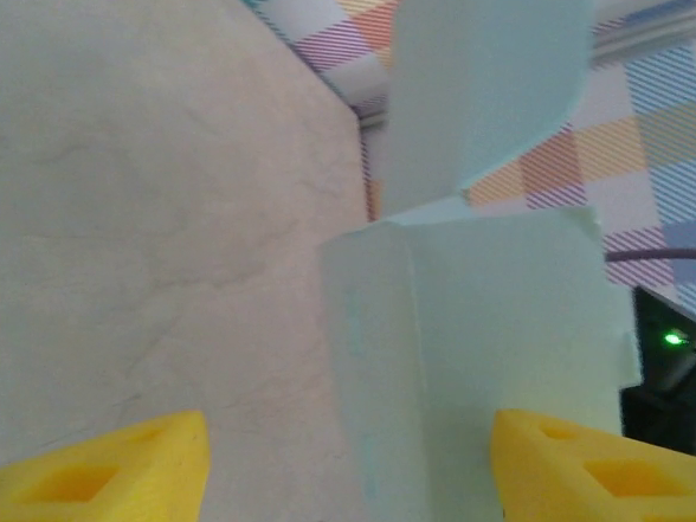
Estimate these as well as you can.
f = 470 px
Which is the closer of the two, the point at [82, 117] or the point at [601, 115]?
A) the point at [601, 115] B) the point at [82, 117]
B
Say whether the point at [282, 328] is located less than 0.2 m from the camera that shot this.
A) Yes B) No
B
farther from camera: the point at [230, 294] or the point at [594, 442]?
A) the point at [594, 442] B) the point at [230, 294]
B
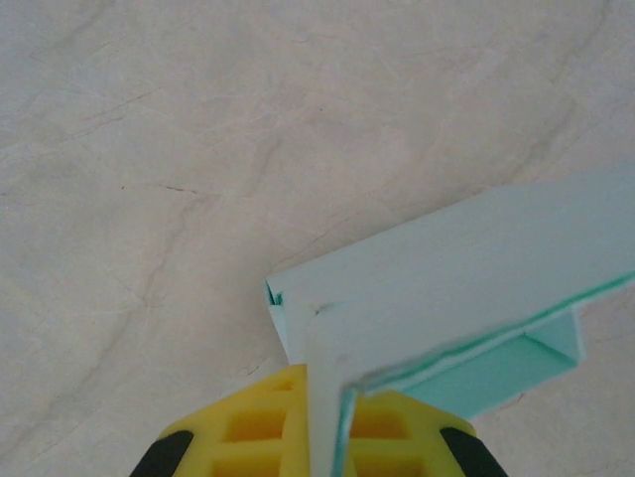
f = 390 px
Which is the closer of the two, the point at [76, 299] or the point at [436, 144]?
A) the point at [76, 299] B) the point at [436, 144]
A
Say whether the point at [302, 406] is located less than 0.14 m from the camera that shot this.
A) No B) Yes
B
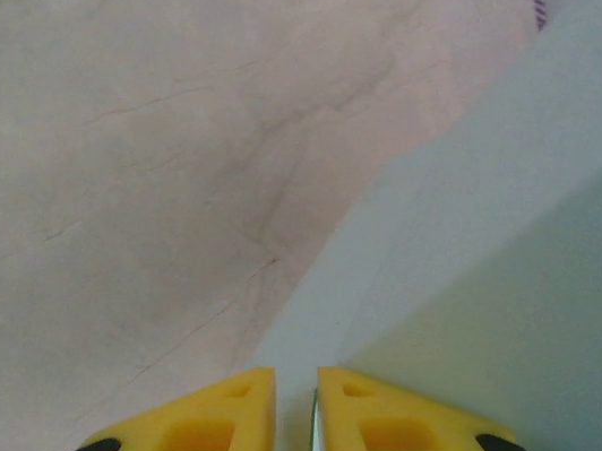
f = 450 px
Which is the closer of the two, the point at [284, 102] or the point at [411, 378]?
A) the point at [411, 378] B) the point at [284, 102]
A
Say whether the point at [233, 355] is located less than 0.2 m from the camera that shot this.
A) Yes B) No
B
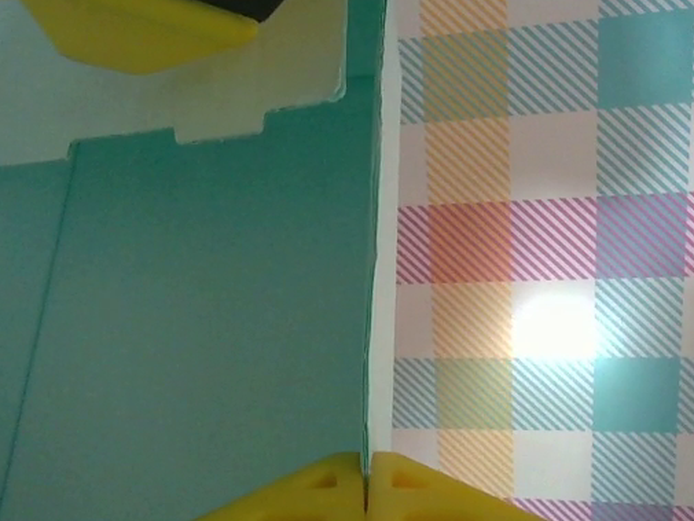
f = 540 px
Which is the closer of the two, the point at [80, 347] or the point at [591, 171]?
A) the point at [80, 347] B) the point at [591, 171]
A
Say whether the point at [664, 408] is located less than 0.81 m from the camera that shot this.
A) Yes B) No
A
